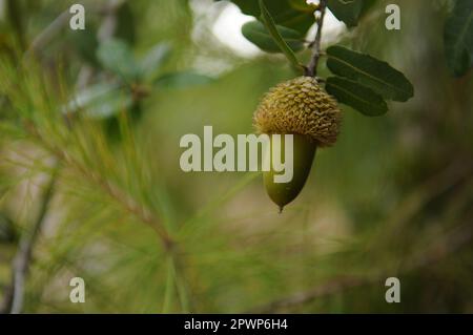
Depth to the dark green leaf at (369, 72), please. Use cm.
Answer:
Estimated at 24 cm.
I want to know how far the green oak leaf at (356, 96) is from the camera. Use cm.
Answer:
Roughly 24 cm from the viewpoint.
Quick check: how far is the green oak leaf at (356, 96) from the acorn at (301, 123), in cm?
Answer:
I get 2 cm.
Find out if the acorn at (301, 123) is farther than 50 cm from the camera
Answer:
nope
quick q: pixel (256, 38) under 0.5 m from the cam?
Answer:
yep
